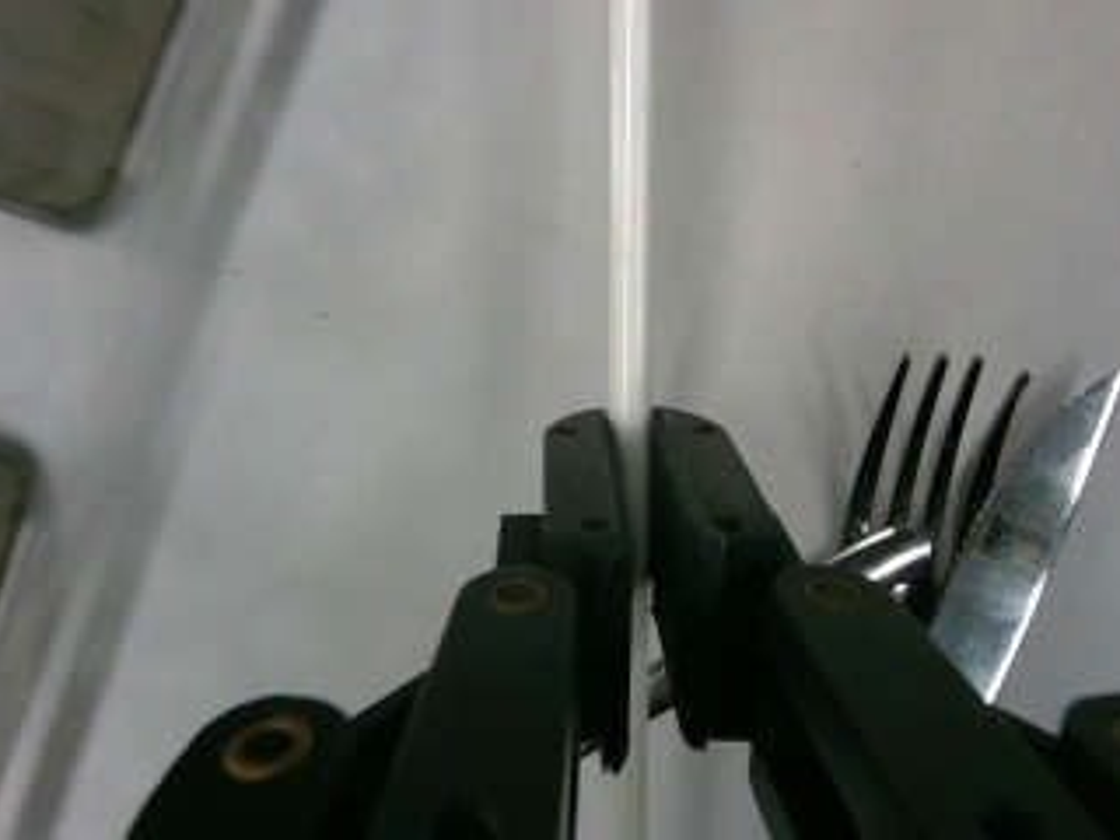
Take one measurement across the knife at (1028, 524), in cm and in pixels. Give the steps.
Real size: about 1.4 cm
Opposite edges: (985, 507), (1063, 539)
Apparent size = sqrt((1063 - 985)^2 + (539 - 507)^2) = 84 px
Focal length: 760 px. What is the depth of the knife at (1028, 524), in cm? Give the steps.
Depth = focal length * real size / apparent size = 760 * 1.4 / 84 = 12.7 cm
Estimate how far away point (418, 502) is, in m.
0.141
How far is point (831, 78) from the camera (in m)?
0.136
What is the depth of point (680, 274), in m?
0.138
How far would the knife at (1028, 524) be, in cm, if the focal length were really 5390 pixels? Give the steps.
Depth = focal length * real size / apparent size = 5390 * 1.4 / 84 = 89.8 cm
